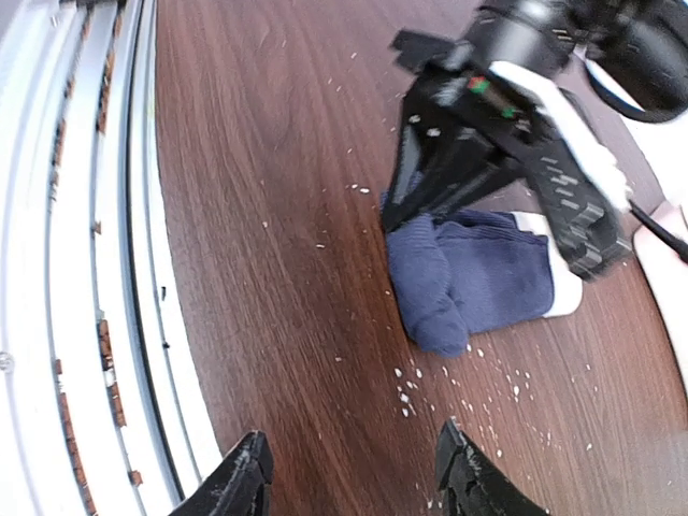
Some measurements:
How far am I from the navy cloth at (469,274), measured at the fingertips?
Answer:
Estimated at 151 mm.
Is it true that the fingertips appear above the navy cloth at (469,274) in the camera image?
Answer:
No.
